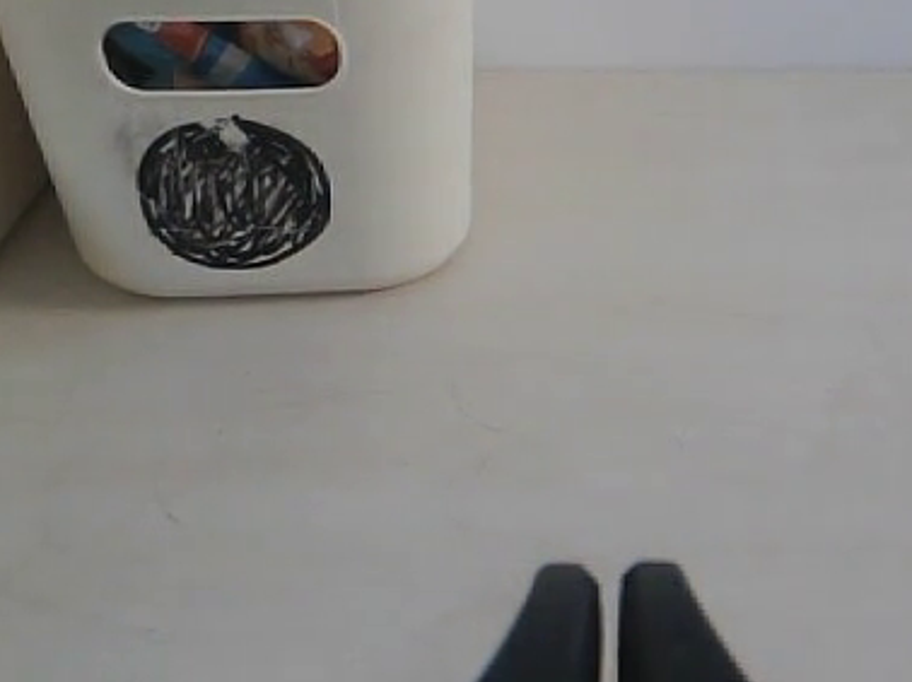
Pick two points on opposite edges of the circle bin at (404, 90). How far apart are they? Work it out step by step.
Actual size ≈ 15.8 cm
Opposite edges: (6, 49), (471, 49)
Apparent size = 471 - 6 = 465 px
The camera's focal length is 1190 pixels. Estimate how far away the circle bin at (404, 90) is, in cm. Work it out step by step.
Distance = focal length × actual size / apparent size = 1190 × 15.8 / 465 = 40.4 cm
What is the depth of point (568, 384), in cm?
43.6
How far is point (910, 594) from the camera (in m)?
0.357
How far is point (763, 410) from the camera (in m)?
0.427
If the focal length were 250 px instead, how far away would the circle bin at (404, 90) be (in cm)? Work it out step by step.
Distance = focal length × actual size / apparent size = 250 × 15.8 / 465 = 8.5 cm
